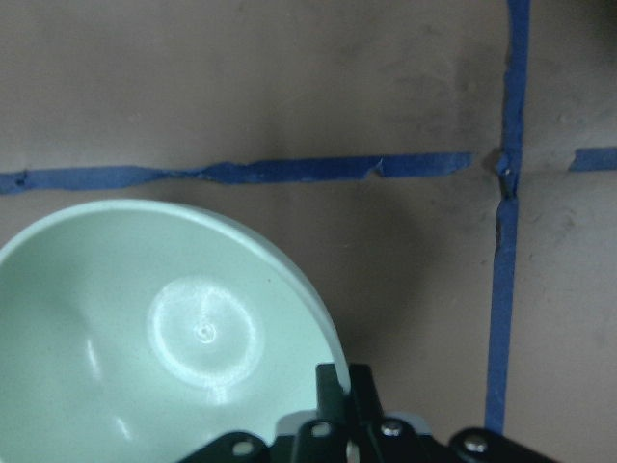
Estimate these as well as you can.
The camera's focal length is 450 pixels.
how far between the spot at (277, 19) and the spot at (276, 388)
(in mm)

150

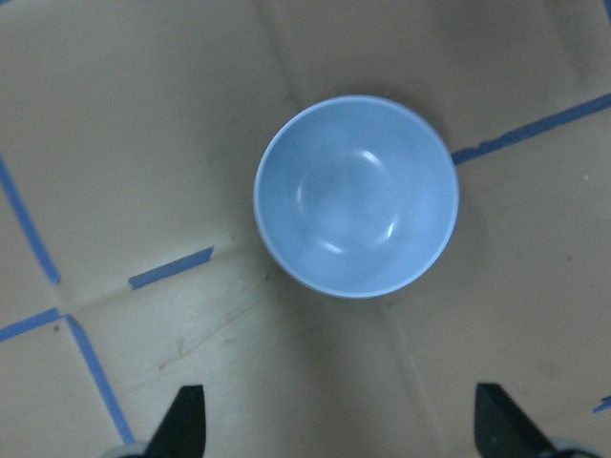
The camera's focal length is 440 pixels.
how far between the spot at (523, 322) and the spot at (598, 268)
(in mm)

74

